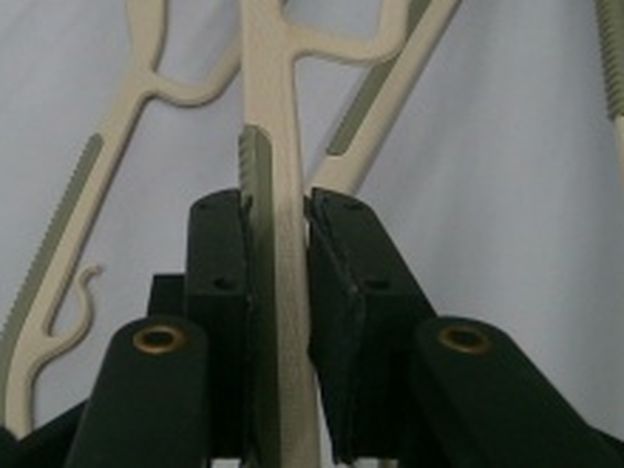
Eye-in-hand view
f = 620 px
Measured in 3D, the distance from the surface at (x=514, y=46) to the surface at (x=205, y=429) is 18 cm.
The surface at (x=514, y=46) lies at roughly 20 cm from the camera.
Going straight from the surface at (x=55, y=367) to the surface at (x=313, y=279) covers 11 cm.
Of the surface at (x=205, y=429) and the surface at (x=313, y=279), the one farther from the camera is the surface at (x=313, y=279).
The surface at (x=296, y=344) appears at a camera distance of 9 cm.
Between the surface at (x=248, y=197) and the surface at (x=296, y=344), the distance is 3 cm.
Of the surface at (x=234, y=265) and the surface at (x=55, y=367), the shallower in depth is the surface at (x=234, y=265).
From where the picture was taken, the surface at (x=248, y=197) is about 10 cm away.
